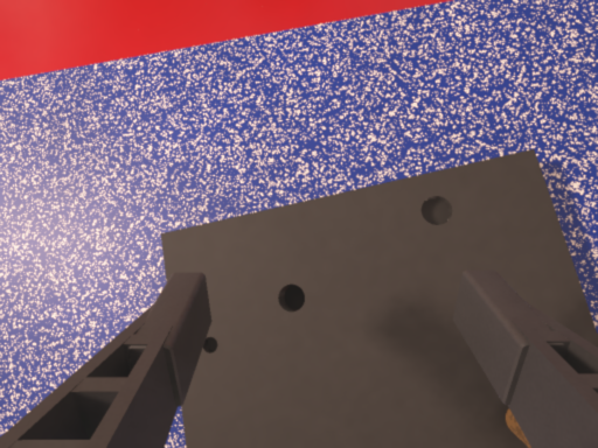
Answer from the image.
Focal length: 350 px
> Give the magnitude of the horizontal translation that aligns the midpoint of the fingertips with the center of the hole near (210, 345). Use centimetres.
6.7
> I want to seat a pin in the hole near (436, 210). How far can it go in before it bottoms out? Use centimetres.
0.6
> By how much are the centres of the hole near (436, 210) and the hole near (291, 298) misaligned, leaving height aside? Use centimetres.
8.0
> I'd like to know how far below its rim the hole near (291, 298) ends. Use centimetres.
1.6
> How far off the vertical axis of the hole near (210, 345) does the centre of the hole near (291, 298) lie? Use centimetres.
4.6
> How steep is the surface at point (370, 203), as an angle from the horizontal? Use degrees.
0
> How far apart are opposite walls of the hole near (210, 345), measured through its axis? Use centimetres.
0.8
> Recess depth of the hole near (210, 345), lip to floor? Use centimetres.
0.6
